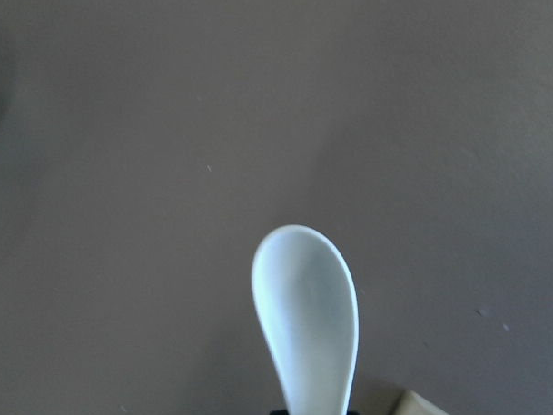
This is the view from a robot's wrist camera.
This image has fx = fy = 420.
Q: What depth would a depth sensor at the camera report for the spot at (358, 57)?
A: Approximately 0.307 m.
Q: What's the depth of the spot at (340, 196) in this frame?
A: Approximately 0.290 m.
Q: Give the 3D distance separating the spot at (396, 271) and the spot at (161, 17).
A: Approximately 0.271 m.
Q: Need depth of the spot at (4, 256) from the camera.
A: Approximately 0.331 m.
